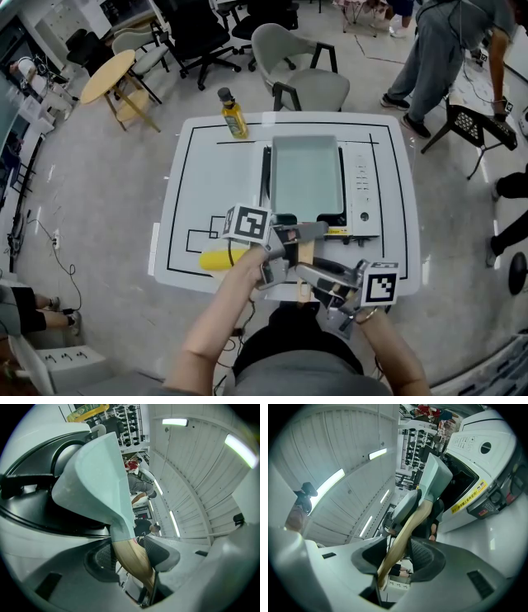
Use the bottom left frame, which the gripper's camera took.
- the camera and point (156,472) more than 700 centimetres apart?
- No
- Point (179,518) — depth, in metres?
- 2.367 metres
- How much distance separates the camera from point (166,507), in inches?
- 130.7 inches
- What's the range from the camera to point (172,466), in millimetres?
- 1874 millimetres
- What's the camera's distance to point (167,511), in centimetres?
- 318.6 centimetres
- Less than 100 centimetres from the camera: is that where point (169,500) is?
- No
